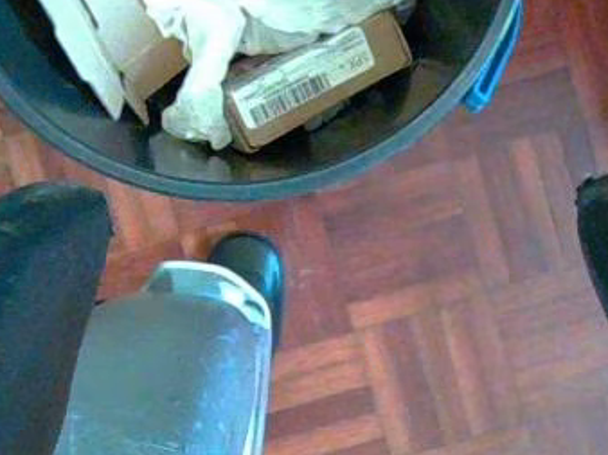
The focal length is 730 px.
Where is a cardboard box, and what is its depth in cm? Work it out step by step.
Location: (270, 99)
Endpoints: (229, 120), (402, 34)
Size in pixels = √((402 - 229)² + (120 - 34)²) = 193 px
Physical size ≈ 12.7 cm
Depth = focal length × physical size / size in pixels = 730 × 12.7 / 193 = 48.0 cm
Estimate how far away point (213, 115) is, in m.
0.467
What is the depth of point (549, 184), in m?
0.651
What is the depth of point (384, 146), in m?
0.344
